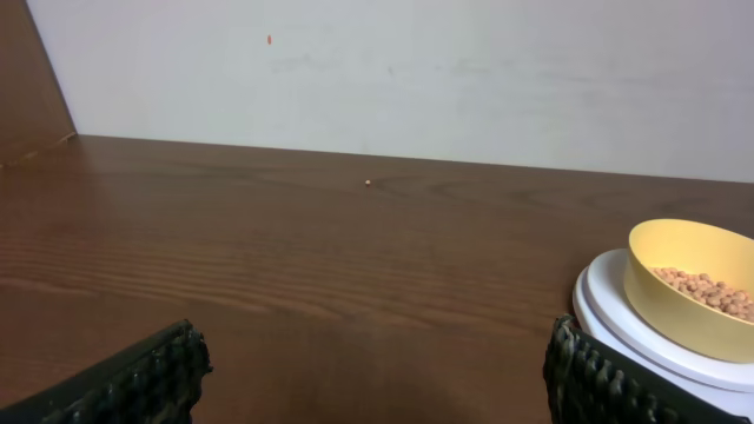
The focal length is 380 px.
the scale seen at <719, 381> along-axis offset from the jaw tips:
4.0 in.
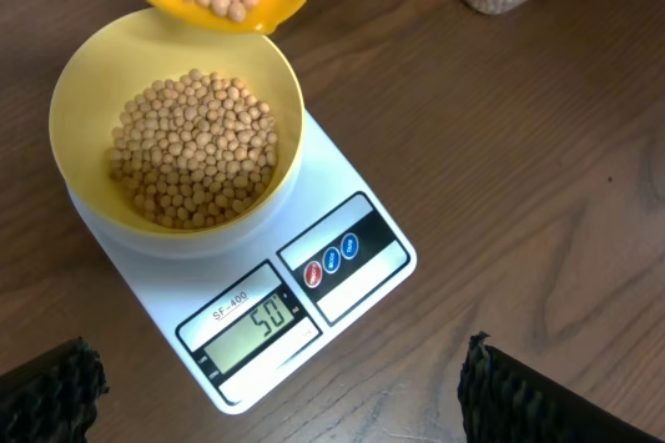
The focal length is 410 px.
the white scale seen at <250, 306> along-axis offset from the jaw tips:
4.7 in.
